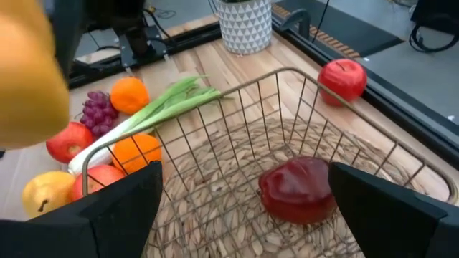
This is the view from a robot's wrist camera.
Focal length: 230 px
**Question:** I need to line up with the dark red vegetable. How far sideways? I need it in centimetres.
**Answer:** Right: 6.8 centimeters

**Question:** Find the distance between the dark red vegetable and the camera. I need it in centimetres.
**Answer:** 25.7 centimeters

